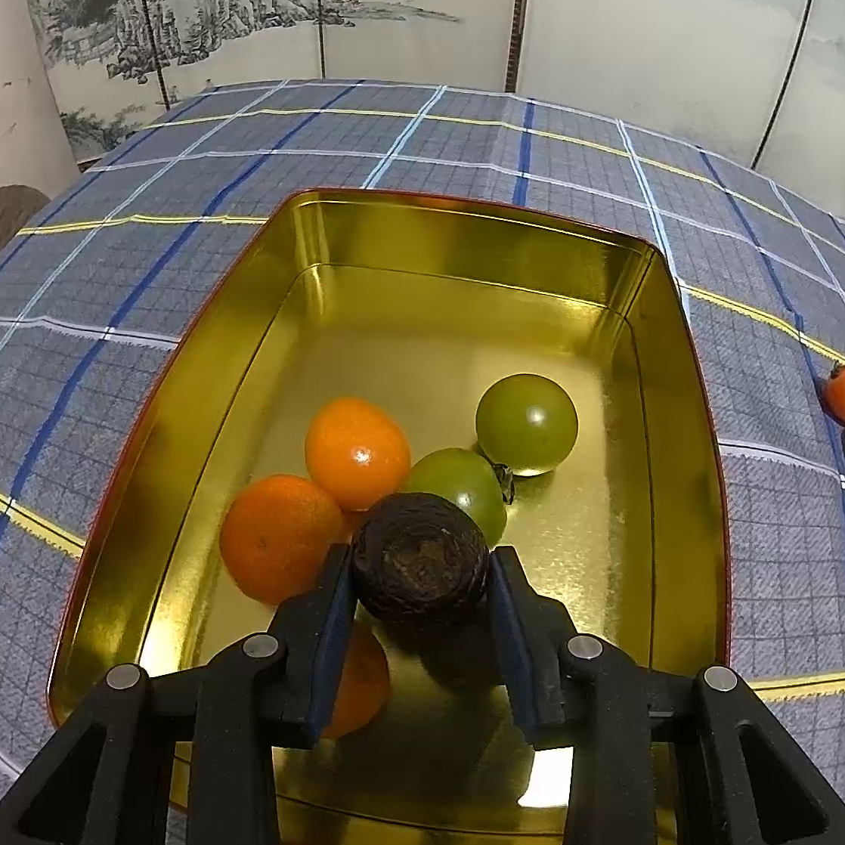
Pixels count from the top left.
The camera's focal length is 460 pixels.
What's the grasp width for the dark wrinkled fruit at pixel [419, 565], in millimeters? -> About 32 millimeters.
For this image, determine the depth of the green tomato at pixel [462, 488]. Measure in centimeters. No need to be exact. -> About 13 centimeters.
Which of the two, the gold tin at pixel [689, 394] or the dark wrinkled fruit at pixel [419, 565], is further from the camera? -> The gold tin.
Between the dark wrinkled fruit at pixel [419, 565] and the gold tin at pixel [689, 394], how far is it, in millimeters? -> About 113 millimeters.
